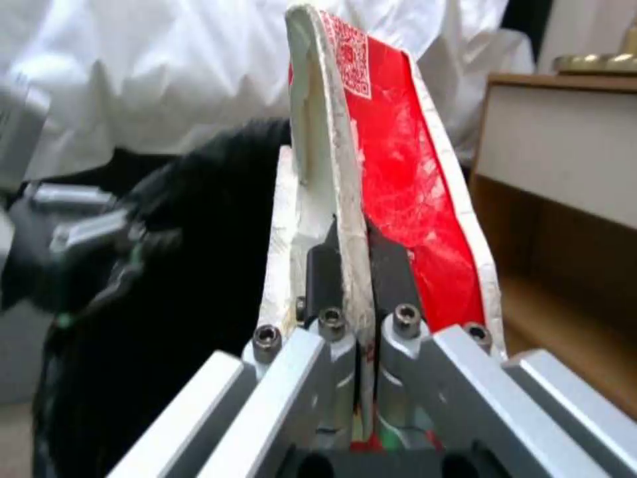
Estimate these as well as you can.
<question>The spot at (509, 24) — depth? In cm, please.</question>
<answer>about 86.2cm</answer>
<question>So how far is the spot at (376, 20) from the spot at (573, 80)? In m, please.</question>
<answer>about 0.340m</answer>
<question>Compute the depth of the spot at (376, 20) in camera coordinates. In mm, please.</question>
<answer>about 534mm</answer>
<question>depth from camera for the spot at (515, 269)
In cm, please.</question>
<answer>about 88.5cm</answer>
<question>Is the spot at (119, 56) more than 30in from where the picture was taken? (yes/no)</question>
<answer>no</answer>
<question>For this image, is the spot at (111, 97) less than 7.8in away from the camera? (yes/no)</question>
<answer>no</answer>
